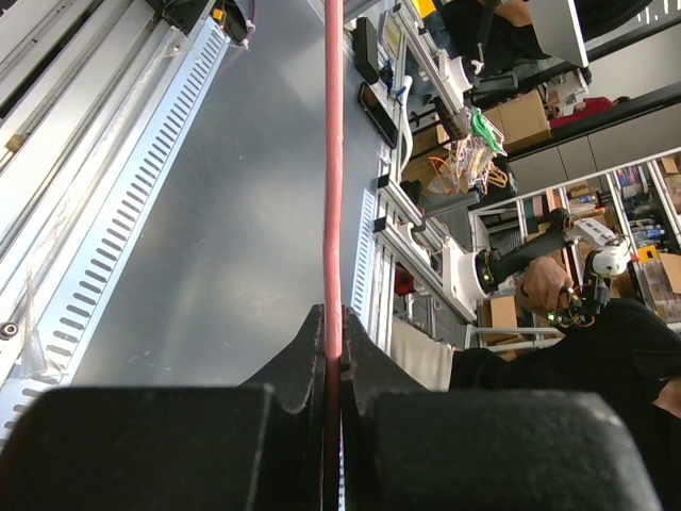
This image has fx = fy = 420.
Say how far point <125, 73> is from point <546, 174>. (in meters) Roughly is fine. Return JSON.
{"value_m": 4.93}

What depth would a depth sensor at the camera report for point <434, 458>, in meters? Roughly is fine. Return JSON.
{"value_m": 0.03}

How far does point <236, 228> lie from the point of view of this shot, in meters? Roughly is fine. Return JSON.
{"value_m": 0.49}

What is the distance between the camera and point <546, 174>, in meters? Roughly is fine. Return JSON.
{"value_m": 4.60}

Tell me: point <3, 122> or point <125, 73>, which is nearer the camera? Return JSON.
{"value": "point <3, 122>"}

closer one? point <545, 83> / point <287, 383>
Return JSON.
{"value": "point <287, 383>"}

how far away is point <3, 122> from point <287, 383>
(in meters) Roughly is fine. Return JSON.
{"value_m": 0.38}

What's the 3D distance point <545, 83> to point <236, 228>, in meters? Roughly is fine. Return JSON.
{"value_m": 4.90}

